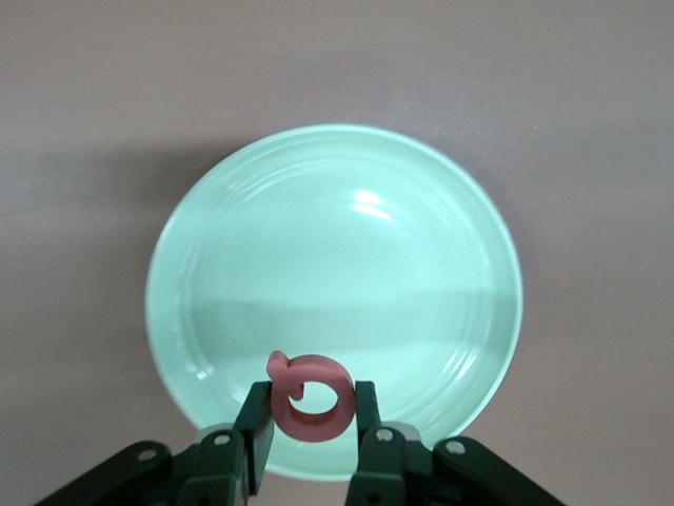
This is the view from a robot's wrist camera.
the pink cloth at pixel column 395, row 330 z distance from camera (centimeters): No pink cloth in view.
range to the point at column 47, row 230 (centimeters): 22.3
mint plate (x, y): column 211, row 265
